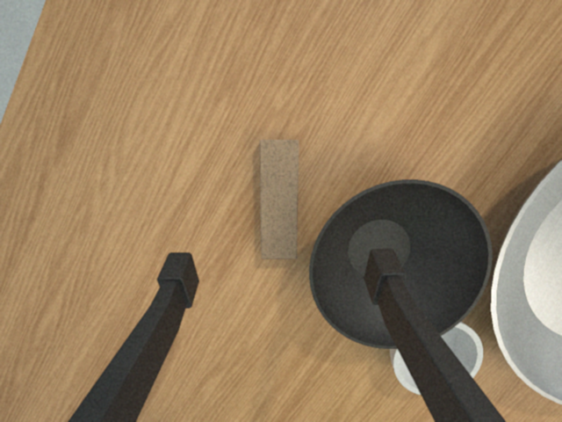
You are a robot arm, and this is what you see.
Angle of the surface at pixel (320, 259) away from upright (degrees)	38
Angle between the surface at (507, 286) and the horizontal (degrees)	27
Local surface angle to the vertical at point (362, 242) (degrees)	90
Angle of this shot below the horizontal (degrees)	77
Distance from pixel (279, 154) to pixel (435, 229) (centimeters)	12
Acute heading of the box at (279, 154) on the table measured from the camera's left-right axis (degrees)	90
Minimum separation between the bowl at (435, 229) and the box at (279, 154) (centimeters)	2
